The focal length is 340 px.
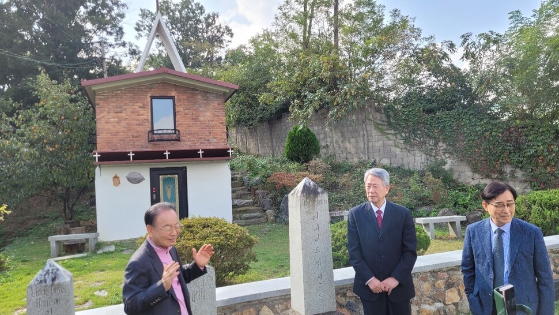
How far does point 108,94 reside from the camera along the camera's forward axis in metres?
10.4

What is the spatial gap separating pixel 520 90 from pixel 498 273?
380 inches

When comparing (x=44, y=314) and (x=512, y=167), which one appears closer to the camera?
(x=44, y=314)

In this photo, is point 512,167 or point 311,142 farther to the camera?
point 311,142

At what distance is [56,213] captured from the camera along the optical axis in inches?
556

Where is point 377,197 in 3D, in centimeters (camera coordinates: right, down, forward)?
(90, 37, 318)

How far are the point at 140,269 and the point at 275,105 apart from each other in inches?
638

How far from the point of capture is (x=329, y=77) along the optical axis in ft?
45.5

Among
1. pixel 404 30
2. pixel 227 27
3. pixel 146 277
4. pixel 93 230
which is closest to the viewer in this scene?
pixel 146 277

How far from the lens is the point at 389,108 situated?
14.1 meters

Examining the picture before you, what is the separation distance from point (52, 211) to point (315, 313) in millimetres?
14725

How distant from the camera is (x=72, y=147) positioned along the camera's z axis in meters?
11.5

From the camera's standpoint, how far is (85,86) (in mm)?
10164

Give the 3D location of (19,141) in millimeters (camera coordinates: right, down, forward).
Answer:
(-8259, -521, 10914)

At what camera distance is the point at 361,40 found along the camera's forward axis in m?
14.5

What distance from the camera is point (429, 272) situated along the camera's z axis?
166 inches

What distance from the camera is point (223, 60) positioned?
31422 mm

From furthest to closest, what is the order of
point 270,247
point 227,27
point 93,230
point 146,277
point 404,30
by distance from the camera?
point 227,27
point 404,30
point 93,230
point 270,247
point 146,277

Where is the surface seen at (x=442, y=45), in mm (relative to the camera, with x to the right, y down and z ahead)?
(6288, -4307, 13281)

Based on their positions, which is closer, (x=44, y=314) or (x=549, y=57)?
(x=44, y=314)

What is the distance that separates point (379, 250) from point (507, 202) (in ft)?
3.59

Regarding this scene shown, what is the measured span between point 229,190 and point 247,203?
3.94ft

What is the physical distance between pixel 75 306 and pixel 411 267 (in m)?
4.67
